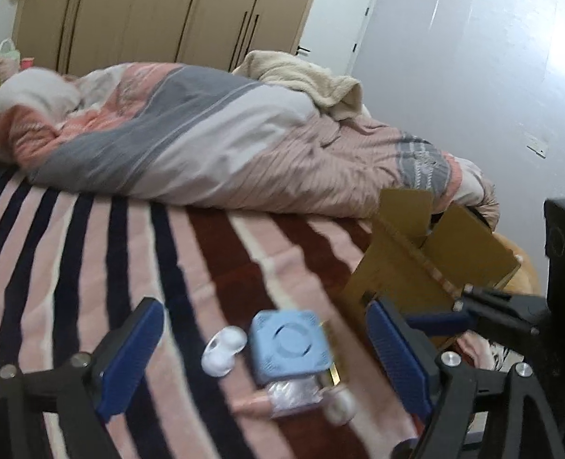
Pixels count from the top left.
In three-dimensional space, how far apart are point (32, 109) and point (84, 24)? I need it in m. No need to be exact. Number only.
1.58
How far does point (121, 270) sit from point (226, 45)? I need it in m. No need to be exact. Number only.
1.95
Say the depth of point (412, 436). I need it in m. No need to be exact. Number only.
0.25
At what distance from the camera does point (175, 402) appear? I need it in m. No need to be exact. Number only.
0.22
What is the depth value of point (32, 109)? I need it in m. No need to be exact. Number only.
0.34
camera to point (226, 45) distance pls
I need it in m. No need to be exact. Number only.
1.71
Checking: how far is point (84, 24) from my camera right now? I need it in m. No need to be exact. Number only.
1.15
